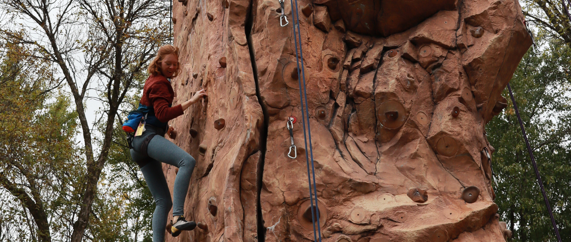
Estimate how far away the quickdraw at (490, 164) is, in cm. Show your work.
Edge pixels: (484, 147), (498, 187)
True size: about 37.4 cm
Size in the image = sqrt((498 - 484)^2 + (187 - 147)^2) = 42 px
Focal length: about 510 px
Distance = focal length * true size / size in the image = 510 * 37.4 / 42 = 454.1 cm
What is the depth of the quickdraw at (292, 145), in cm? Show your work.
Edge pixels: (291, 116), (292, 158)
True size: about 33.6 cm
Size in the image = sqrt((292 - 291)^2 + (158 - 116)^2) = 42 px
Distance = focal length * true size / size in the image = 510 * 33.6 / 42 = 408.0 cm
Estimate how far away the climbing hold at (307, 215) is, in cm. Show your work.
Edge pixels: (308, 199), (308, 229)
True size: about 23.4 cm
Size in the image = 229 - 199 = 30 px
Distance = focal length * true size / size in the image = 510 * 23.4 / 30 = 397.8 cm
